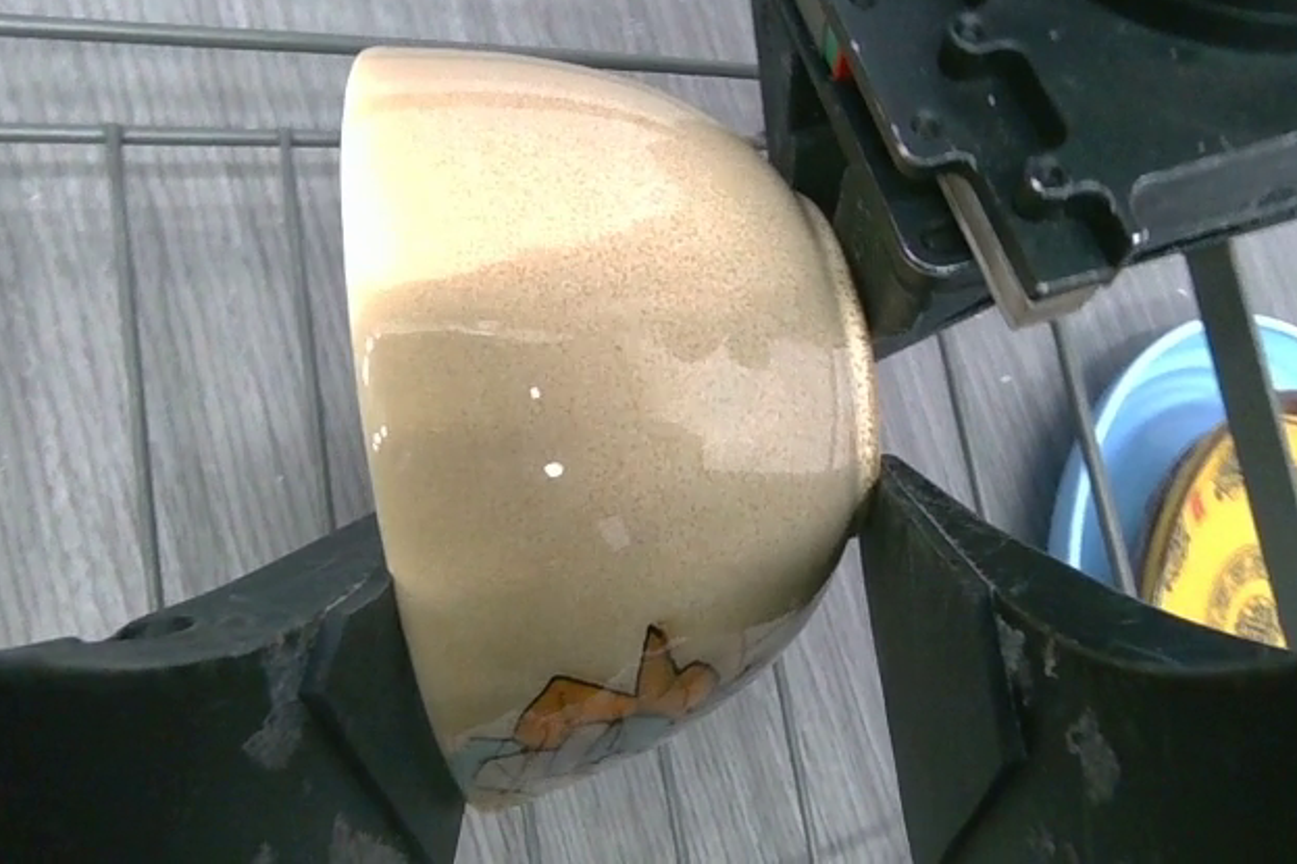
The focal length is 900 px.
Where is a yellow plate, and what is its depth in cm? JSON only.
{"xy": [1206, 583], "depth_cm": 27.3}
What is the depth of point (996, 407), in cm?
28.2
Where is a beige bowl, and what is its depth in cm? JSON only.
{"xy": [613, 354], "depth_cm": 10.0}
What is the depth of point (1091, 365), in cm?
30.3
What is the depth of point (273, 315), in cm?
20.1
